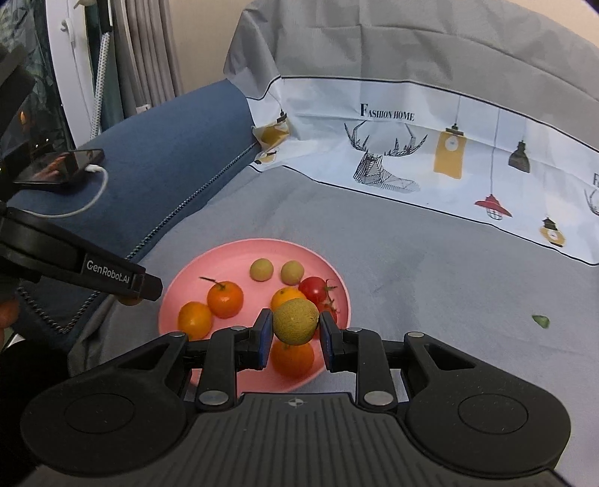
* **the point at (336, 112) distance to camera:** 556 millimeters
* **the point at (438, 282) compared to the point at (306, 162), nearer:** the point at (438, 282)
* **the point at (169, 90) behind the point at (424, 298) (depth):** 508 millimeters
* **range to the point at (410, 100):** 472 millimeters
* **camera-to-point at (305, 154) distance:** 553 millimeters
